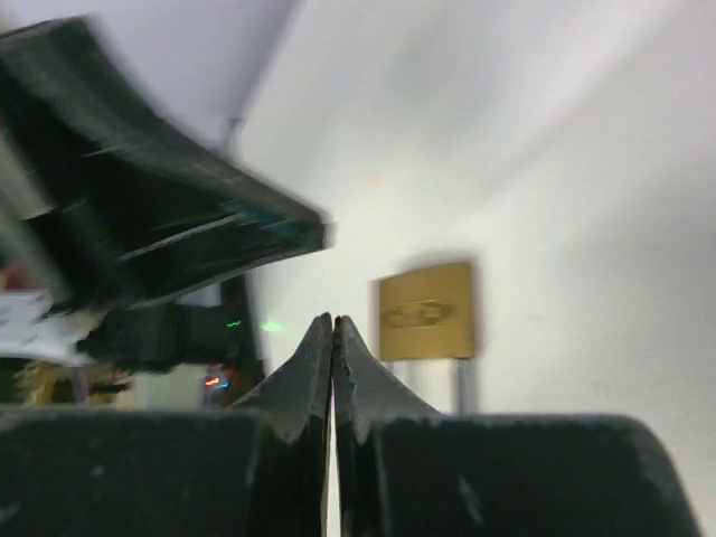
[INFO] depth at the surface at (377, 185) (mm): 334
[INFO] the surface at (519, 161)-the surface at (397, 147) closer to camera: surface at (519, 161)
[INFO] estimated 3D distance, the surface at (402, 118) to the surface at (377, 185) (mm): 47
